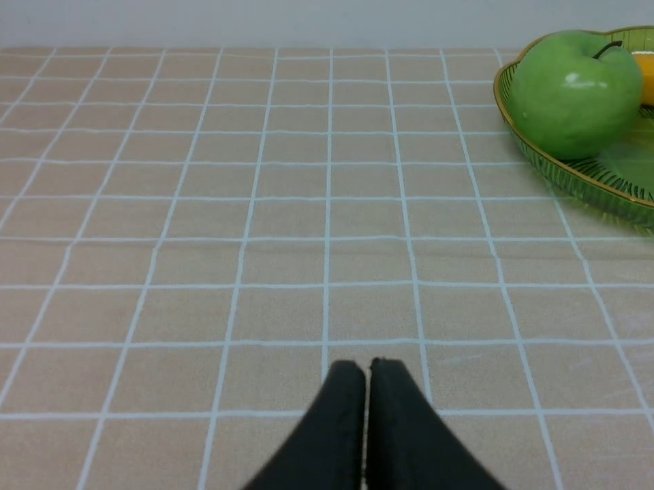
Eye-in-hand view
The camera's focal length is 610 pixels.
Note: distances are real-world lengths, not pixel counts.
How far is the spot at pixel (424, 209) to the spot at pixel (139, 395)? 19.5 centimeters
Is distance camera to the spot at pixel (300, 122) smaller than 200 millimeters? no
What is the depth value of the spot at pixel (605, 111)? 36.8 centimeters
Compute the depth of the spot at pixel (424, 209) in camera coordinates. 37.6 centimeters
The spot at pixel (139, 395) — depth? 27.5 centimeters
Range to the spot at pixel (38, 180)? 40.4 centimeters
